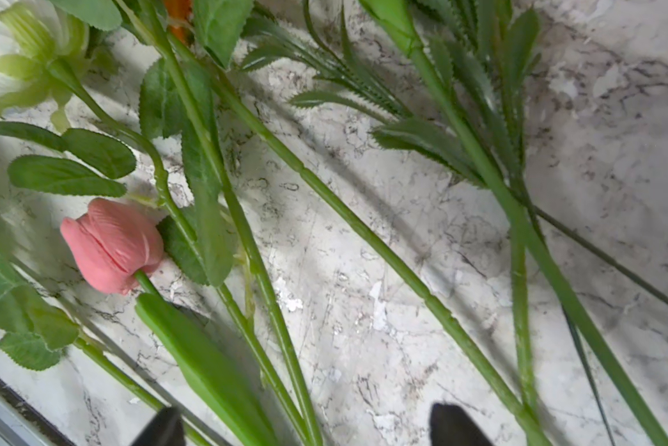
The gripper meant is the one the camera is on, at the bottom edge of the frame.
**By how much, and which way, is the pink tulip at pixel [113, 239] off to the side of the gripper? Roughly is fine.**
Left by 8 centimetres

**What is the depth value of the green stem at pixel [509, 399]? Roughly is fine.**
16 centimetres

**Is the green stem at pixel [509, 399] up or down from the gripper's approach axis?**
Down

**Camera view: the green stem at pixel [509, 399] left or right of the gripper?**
Right

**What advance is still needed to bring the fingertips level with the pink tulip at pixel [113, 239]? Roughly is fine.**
10 centimetres

